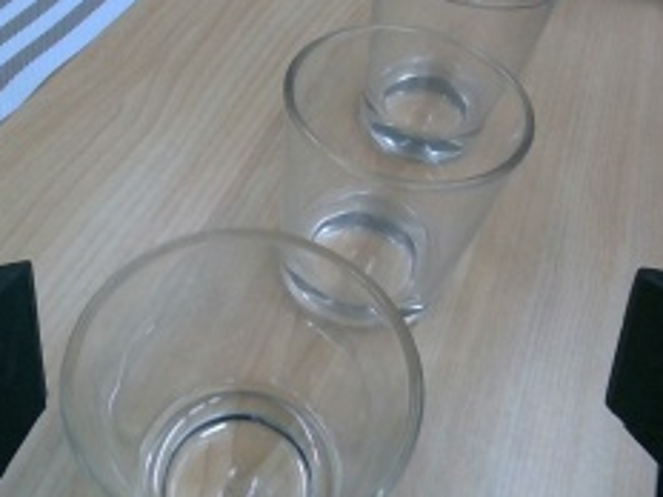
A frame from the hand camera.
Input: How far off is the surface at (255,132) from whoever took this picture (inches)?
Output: ~11.6 in.
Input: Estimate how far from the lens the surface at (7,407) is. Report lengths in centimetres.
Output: ~8.0 cm.
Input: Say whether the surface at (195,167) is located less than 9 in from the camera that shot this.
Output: No.
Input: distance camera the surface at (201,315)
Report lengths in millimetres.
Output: ~162 mm.
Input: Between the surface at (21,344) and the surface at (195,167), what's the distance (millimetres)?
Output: ~199 mm.
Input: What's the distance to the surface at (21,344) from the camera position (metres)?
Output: ~0.084 m.
